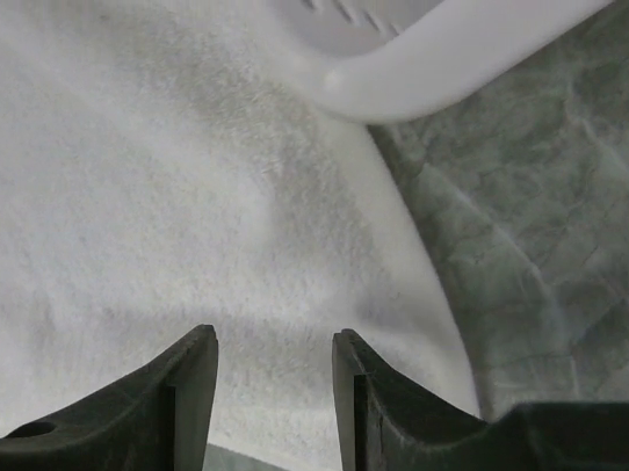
the towel at (73, 190) side relative to gripper (left/right):
left
axial distance tip to the towel at (73, 190):
8.1 centimetres
